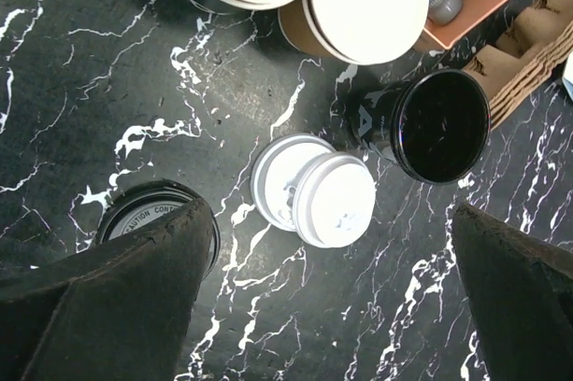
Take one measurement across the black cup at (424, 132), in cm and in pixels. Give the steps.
Actual size ≈ 8.0 cm
Endpoints: (410, 83), (440, 183)
Size in pixels = √((440 - 410)² + (183 - 83)²) = 104 px
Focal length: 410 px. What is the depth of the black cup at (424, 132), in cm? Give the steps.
Depth = focal length · actual size / size in pixels = 410 · 8.0 / 104 = 31.5 cm
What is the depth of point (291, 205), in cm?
34.9
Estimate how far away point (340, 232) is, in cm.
36.8
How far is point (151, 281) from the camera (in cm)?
10.1
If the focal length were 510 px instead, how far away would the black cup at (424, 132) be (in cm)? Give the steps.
Depth = focal length · actual size / size in pixels = 510 · 8.0 / 104 = 39.2 cm
